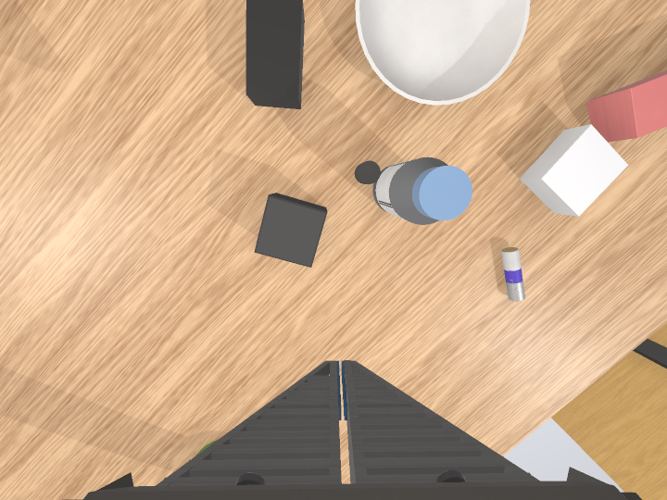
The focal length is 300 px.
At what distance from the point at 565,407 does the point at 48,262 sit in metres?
1.623

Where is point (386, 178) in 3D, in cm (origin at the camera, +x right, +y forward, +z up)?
(3.9, 22.3, 5.3)

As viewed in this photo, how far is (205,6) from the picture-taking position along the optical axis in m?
0.233

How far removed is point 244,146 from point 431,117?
0.162 m

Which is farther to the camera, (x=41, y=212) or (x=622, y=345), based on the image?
(x=622, y=345)

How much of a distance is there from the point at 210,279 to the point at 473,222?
25.1cm

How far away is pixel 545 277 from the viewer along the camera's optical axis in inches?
11.67

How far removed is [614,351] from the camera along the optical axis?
319 mm

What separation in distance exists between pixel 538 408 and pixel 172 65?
486 mm

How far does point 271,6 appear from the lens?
0.207m

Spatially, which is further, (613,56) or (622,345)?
(622,345)

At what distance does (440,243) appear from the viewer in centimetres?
28.4

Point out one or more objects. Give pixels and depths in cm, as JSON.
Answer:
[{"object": "bottle", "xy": [423, 191], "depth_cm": 16.6}, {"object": "battery", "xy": [513, 273], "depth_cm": 27.9}, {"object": "cap", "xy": [368, 172], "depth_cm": 24.3}, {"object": "block", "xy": [291, 230], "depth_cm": 22.8}, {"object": "bowl", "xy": [440, 44], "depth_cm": 24.3}]

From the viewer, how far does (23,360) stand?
0.290 metres

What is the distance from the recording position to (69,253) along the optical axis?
0.270 metres

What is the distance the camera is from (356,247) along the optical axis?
28.1cm

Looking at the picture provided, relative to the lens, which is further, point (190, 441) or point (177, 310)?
point (190, 441)

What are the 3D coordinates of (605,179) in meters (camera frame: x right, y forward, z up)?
(0.225, 0.249, 0.059)
